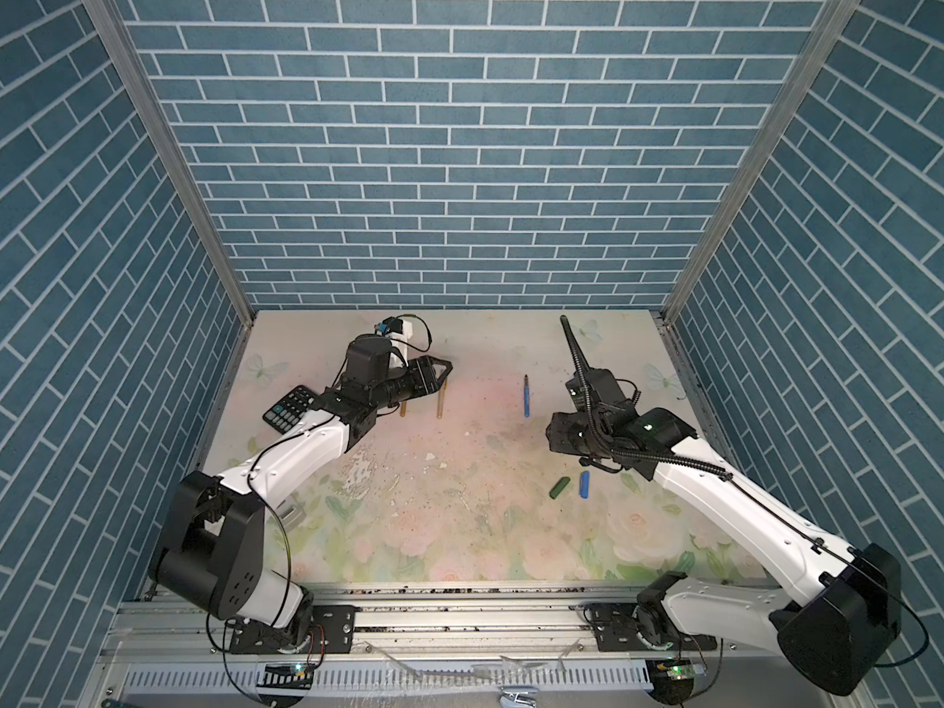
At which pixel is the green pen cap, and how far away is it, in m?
(562, 483), 0.919 m
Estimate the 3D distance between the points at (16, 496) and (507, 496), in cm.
77.5
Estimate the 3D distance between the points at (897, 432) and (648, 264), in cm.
62.8
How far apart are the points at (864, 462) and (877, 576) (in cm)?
39.4
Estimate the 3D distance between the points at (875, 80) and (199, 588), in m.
1.147
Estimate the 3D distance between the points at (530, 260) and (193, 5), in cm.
82.8
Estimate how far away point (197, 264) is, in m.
1.044
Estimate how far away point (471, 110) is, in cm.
85.8
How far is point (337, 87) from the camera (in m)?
0.821
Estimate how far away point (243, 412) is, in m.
1.047
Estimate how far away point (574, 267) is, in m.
1.157
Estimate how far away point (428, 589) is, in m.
0.823
